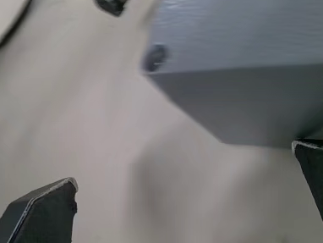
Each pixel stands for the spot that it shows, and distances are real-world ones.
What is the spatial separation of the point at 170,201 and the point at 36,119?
9.2 centimetres

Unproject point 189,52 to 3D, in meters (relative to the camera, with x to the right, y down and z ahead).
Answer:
(0.006, -0.015, 0.073)

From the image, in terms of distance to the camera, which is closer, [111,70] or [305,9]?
[305,9]

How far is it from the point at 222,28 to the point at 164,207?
6.8cm

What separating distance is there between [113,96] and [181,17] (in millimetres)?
76

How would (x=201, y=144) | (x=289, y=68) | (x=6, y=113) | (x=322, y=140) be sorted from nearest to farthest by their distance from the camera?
(x=289, y=68)
(x=322, y=140)
(x=201, y=144)
(x=6, y=113)

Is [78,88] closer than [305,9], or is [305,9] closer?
[305,9]

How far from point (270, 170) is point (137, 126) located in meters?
0.057

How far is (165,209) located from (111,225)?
0.023 m

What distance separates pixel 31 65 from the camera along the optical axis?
0.626 ft

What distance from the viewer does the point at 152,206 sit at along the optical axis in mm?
119

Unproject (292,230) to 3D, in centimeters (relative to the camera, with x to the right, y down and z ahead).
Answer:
(3.8, 3.1, 9.3)

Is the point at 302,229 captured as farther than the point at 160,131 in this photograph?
No

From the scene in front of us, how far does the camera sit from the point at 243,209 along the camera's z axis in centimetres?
10.3

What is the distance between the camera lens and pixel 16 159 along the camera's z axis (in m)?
0.167

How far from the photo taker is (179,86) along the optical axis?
81mm

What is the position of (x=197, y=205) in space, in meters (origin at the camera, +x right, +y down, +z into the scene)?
(0.012, 0.028, 0.111)

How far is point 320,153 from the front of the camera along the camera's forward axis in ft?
0.274

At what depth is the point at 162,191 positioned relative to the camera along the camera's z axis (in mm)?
119

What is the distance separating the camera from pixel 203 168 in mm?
116

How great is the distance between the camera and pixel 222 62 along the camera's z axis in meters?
0.068

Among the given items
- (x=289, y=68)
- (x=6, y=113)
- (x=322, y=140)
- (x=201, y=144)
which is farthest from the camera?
(x=6, y=113)

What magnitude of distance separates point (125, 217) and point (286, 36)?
3.40 inches
